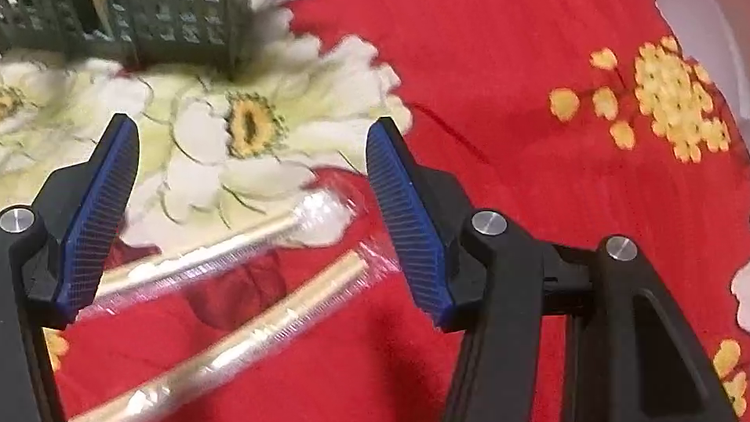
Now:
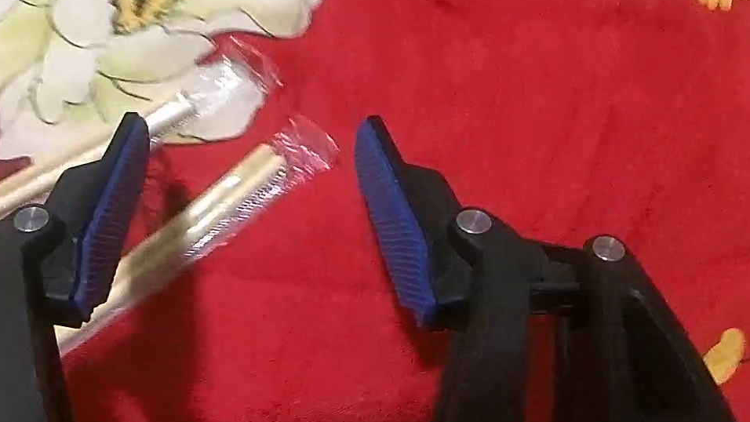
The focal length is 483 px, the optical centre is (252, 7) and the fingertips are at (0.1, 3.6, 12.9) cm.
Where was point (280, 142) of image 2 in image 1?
[362, 251]
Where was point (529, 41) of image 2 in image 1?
[543, 187]
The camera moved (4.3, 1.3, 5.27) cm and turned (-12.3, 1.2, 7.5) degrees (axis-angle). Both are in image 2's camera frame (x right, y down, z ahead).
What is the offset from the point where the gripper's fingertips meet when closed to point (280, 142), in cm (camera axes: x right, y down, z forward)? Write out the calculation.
Match in image 1: (362, 251)
Lens distortion: too large to triangulate
Depth ≈ 13.8 cm
Right of the camera = (x - centre x) × depth / focal length = (280 - 252) × 13.8 / 483 = 0.8 cm
Down from the camera = (y - centre y) × depth / focal length = (142 - 7) × 13.8 / 483 = 3.9 cm
Offset = (right, down, depth) - fingertips = (0.8, 3.9, 13.8) - (0.1, 3.6, 12.9) = (0.7, 0.3, 0.9) cm
Between the fingers? maybe
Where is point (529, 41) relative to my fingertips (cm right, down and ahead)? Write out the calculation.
Match in image 1: (543, 187)
Lens distortion: too large to triangulate
Depth ≈ 14.0 cm
Right of the camera ≈ 9.1 cm
Down from the camera ≈ 1.1 cm
Offset = (right, down, depth) - fingertips = (9.1, 1.1, 14.0) - (0.1, 3.6, 12.9) = (9.0, -2.5, 1.1) cm
Between the fingers? no
